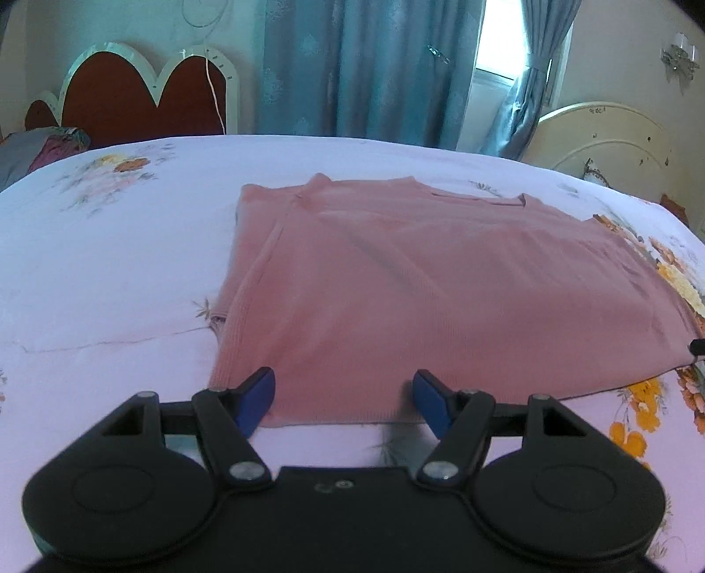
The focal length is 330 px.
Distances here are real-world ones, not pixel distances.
- Can you estimate how far the point at [422, 322] is from the point at [183, 324]?
- approx. 13.4cm
- Which of the point at [412, 83] and the point at [422, 322] is at the front, depth-wise?
- the point at [422, 322]
- Would you say the point at [183, 324] or the point at [517, 187] is farther from the camera?
- the point at [517, 187]
- Which of the point at [407, 59] and the point at [172, 230] is at the greater distance from the camera?
- the point at [407, 59]
- At what distance from the camera does the point at [421, 177] appear?
- approx. 39.2cm
- The point at [421, 177] and the point at [407, 59]: distance?
- approx. 100.1cm
